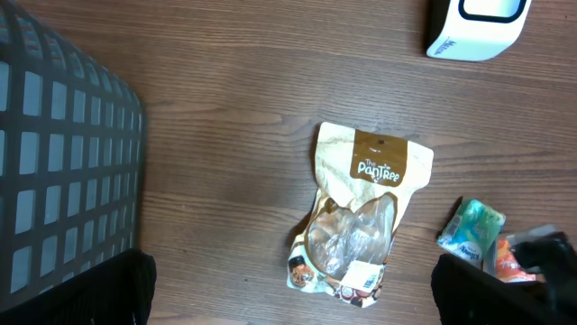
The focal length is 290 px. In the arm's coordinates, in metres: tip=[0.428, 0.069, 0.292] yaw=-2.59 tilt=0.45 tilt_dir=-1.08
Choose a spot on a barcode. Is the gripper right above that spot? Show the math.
Barcode: pixel (370, 283)
Going straight down, the gripper lands at: (282, 186)
Gap right in the picture: about 0.113 m
Gap up in the picture: about -0.120 m
Picture right, in the arm's axes = (cos(yaw), sin(yaw)) = (cos(-2.59), sin(-2.59)) = (-0.852, -0.524)
Picture up, in the arm's axes = (-sin(yaw), cos(yaw)) = (0.524, -0.852)
Move = gap right * picture right + gap up * picture up = 0.113 * (-0.852, -0.524) + (-0.120) * (0.524, -0.852) = (-0.159, 0.043) m
New position = tip + move = (0.428, 0.069) + (-0.159, 0.043) = (0.269, 0.112) m
Distance to move = sqrt((-0.159)^2 + 0.043^2) = 0.165 m
Lined up (within 0.02 m)? 0.165 >= 0.02, so no
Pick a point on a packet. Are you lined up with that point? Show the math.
Packet: pixel (371, 166)
Going straight down, the gripper lands at: (282, 186)
Gap right in the picture: about 0.107 m
Gap up in the picture: about 0.028 m
Picture right, in the arm's axes = (cos(yaw), sin(yaw)) = (cos(-2.59), sin(-2.59)) = (-0.852, -0.524)
Picture up, in the arm's axes = (-sin(yaw), cos(yaw)) = (0.524, -0.852)
Move = gap right * picture right + gap up * picture up = 0.107 * (-0.852, -0.524) + 0.028 * (0.524, -0.852) = (-0.076, -0.080) m
New position = tip + move = (0.428, 0.069) + (-0.076, -0.080) = (0.352, -0.011) m
Distance to move = sqrt((-0.076)^2 + (-0.080)^2) = 0.110 m
Lined up (within 0.02 m)? 0.110 >= 0.02, so no
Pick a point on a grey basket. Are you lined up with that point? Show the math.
Grey basket: pixel (73, 117)
Going straight down, the gripper lands at: (282, 186)
Gap right in the picture: about -0.163 m
Gap up in the picture: about 0.065 m
Picture right, in the arm's axes = (cos(yaw), sin(yaw)) = (cos(-2.59), sin(-2.59)) = (-0.852, -0.524)
Picture up, in the arm's axes = (-sin(yaw), cos(yaw)) = (0.524, -0.852)
Move = gap right * picture right + gap up * picture up = -0.163 * (-0.852, -0.524) + 0.065 * (0.524, -0.852) = (0.173, 0.030) m
New position = tip + move = (0.428, 0.069) + (0.173, 0.030) = (0.601, 0.099) m
Distance to move = sqrt(0.173^2 + 0.030^2) = 0.176 m
Lined up (within 0.02 m)? 0.176 >= 0.02, so no
